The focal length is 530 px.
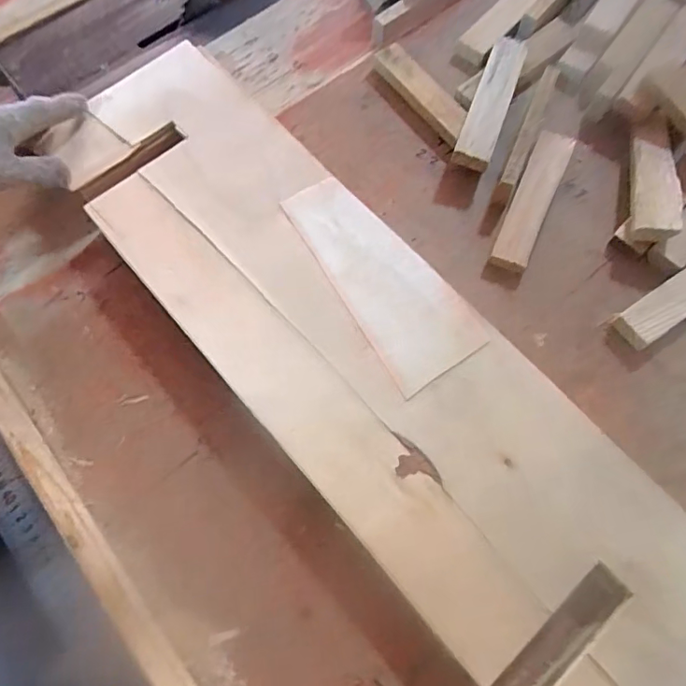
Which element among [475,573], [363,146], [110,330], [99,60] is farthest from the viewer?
[99,60]

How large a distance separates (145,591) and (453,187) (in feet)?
1.51

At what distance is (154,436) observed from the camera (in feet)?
1.55

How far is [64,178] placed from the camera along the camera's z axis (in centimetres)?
50.6

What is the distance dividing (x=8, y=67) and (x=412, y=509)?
27.11 inches

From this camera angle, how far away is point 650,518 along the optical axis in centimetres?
39.3

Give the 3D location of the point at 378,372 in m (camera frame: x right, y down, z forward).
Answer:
(0.029, 0.024, 0.439)

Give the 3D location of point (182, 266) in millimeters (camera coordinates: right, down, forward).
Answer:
(-146, -69, 481)

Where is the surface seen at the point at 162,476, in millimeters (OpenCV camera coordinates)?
(-158, 116, 460)

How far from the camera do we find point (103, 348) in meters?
0.50

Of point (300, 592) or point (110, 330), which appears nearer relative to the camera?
point (300, 592)

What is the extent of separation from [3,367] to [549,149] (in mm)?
567

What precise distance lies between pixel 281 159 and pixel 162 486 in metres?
0.32

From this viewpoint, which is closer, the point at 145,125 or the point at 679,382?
the point at 679,382

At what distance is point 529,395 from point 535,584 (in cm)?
14.1

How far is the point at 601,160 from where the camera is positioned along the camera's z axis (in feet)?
1.80

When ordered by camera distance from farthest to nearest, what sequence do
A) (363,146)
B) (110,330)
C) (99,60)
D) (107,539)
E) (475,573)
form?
(99,60)
(363,146)
(110,330)
(107,539)
(475,573)

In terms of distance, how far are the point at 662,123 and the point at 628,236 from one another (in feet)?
0.43

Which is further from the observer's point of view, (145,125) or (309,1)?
(309,1)

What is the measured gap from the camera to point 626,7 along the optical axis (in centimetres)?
57.4

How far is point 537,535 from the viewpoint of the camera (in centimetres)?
39.6

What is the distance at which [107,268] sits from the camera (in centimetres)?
51.6

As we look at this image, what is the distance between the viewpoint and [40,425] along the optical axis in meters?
0.48
